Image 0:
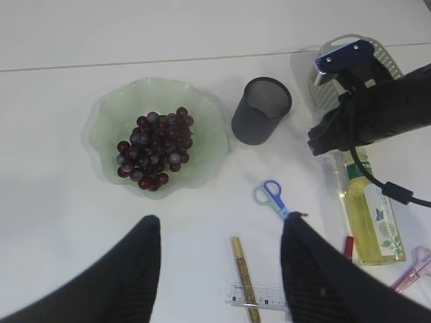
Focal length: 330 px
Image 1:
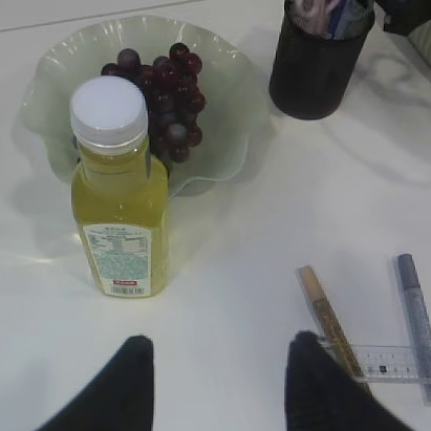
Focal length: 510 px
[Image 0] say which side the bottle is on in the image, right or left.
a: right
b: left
a
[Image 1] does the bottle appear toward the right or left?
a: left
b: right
a
